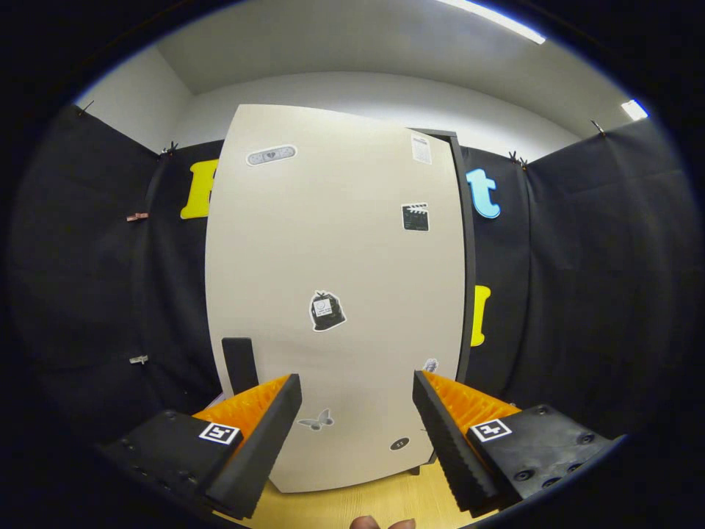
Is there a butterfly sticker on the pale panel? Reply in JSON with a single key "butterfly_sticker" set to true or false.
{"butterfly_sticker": true}
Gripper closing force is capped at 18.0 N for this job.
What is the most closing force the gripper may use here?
The closing force may be at most 18.0 N.
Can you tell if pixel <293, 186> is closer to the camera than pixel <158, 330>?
yes
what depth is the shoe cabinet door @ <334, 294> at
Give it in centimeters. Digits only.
28.6
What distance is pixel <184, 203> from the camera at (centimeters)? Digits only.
78.4
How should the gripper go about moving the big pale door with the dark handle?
Grip the dark handle on its left side and move it slowly, keeping the jaws from scraping the stickers.
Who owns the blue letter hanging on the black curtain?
I can't tell who owns it from the photo.
